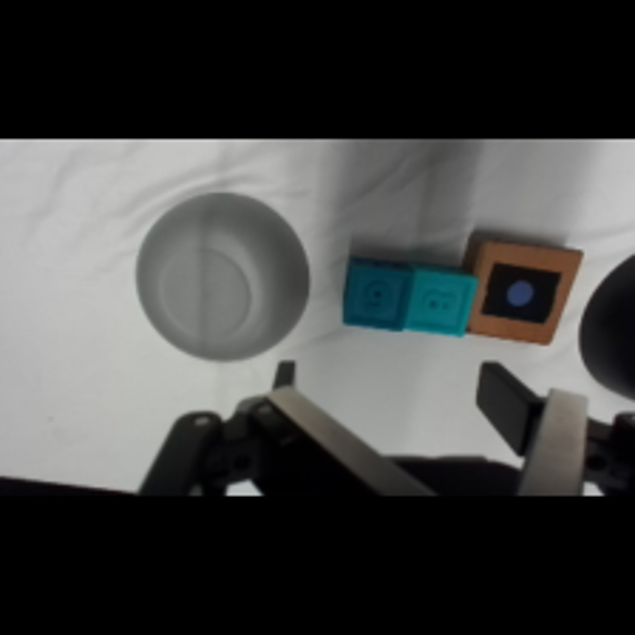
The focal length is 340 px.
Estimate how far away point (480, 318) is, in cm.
33.0
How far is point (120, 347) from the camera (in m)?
0.400
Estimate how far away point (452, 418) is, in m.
0.404
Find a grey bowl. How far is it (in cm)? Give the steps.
Position in the image: (222, 276)
Endpoints: (162, 217), (282, 337)
Size in the image = √((282 - 162)² + (337 - 217)²) = 170 px
Actual size ≈ 15.8 cm
Depth = focal length · actual size / size in the image = 340 · 15.8 / 170 = 31.6 cm
